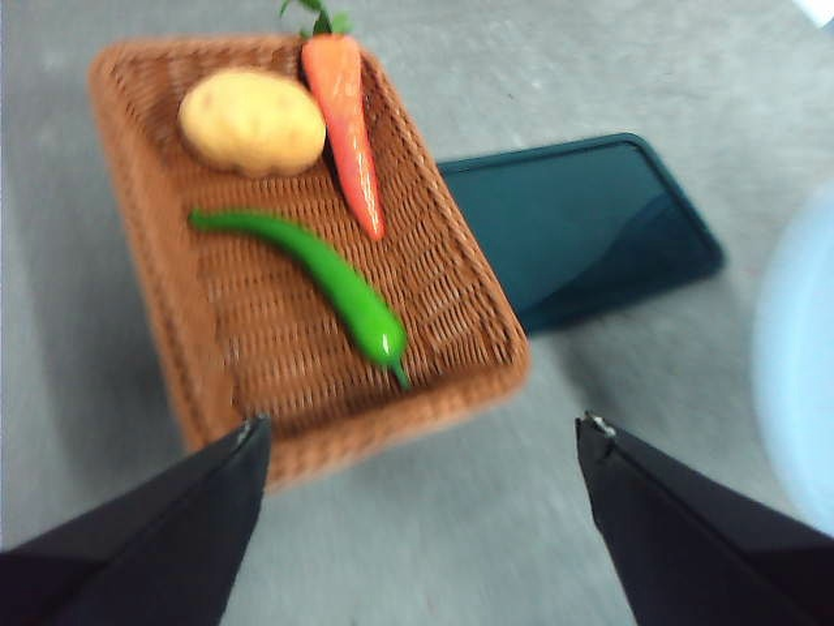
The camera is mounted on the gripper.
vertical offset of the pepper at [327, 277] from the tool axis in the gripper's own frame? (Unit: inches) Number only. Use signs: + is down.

1.4

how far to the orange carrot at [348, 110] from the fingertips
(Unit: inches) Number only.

12.9

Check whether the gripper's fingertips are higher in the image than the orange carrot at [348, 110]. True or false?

false

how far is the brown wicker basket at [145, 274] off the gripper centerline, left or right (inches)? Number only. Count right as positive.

-5.7

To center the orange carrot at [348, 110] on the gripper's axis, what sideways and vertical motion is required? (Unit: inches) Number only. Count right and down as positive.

[-2.1, -2.4]

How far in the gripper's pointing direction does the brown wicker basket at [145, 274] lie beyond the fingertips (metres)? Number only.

0.181

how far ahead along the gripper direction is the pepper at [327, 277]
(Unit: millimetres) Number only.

237

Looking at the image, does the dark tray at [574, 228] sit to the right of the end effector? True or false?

true

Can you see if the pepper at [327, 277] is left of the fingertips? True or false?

true

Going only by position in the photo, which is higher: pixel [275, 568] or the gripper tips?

the gripper tips

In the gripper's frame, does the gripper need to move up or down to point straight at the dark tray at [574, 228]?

down

